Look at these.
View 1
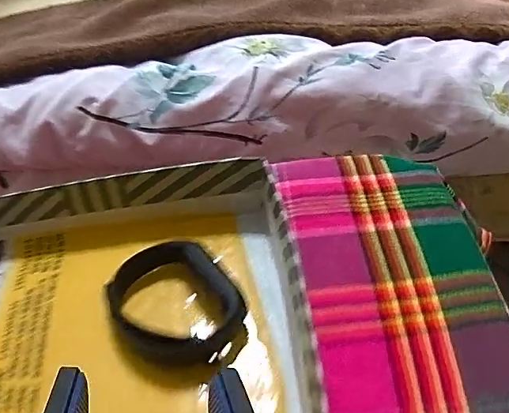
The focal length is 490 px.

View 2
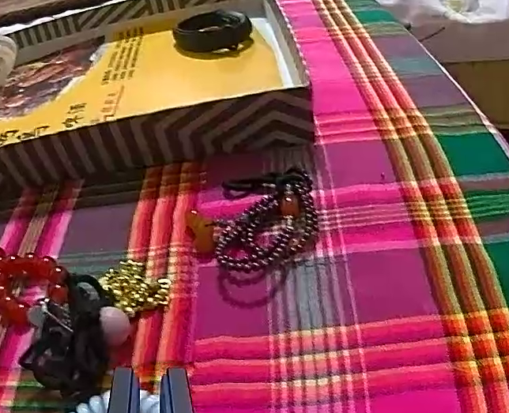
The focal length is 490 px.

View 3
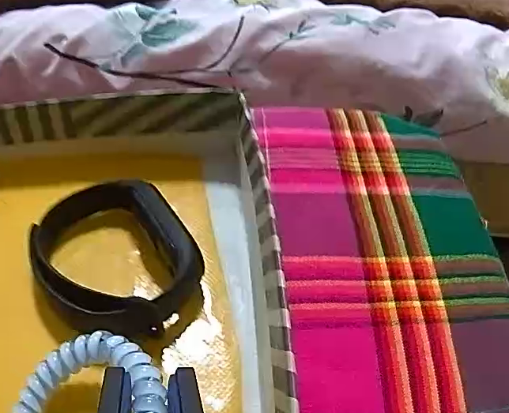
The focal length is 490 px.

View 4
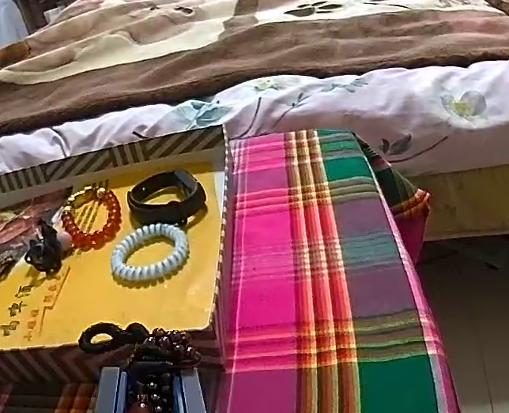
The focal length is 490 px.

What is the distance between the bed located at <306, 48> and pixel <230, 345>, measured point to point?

About 0.674 metres apart.

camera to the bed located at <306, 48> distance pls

About 0.820 metres.

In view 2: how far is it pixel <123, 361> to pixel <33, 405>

My estimate is 0.039 metres.

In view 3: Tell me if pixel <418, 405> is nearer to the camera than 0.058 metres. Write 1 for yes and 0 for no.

0

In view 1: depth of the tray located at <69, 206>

Its depth is about 0.245 metres.

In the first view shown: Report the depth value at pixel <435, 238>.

The depth is 0.245 metres.

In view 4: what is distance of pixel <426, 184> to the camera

About 0.656 metres.

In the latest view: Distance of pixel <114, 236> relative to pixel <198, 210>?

Just about 0.066 metres.

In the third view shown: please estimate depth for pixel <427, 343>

I'd say 0.162 metres.

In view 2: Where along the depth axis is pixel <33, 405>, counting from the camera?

Depth: 0.157 metres.

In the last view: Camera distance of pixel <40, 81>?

Looks like 0.958 metres.

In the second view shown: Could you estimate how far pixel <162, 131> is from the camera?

Roughly 0.244 metres from the viewpoint.

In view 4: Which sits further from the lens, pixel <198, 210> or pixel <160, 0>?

Pixel <160, 0> is more distant.

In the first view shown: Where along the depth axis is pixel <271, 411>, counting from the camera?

The camera is 0.181 metres from pixel <271, 411>.

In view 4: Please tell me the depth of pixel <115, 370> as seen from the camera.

0.105 metres.

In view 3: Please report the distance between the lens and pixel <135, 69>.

Its depth is about 0.426 metres.

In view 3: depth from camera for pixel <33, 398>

About 0.122 metres.

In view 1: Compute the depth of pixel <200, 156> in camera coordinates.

Pixel <200, 156> sits about 0.491 metres away.

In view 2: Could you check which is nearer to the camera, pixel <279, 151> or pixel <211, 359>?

Pixel <211, 359> sits closer.

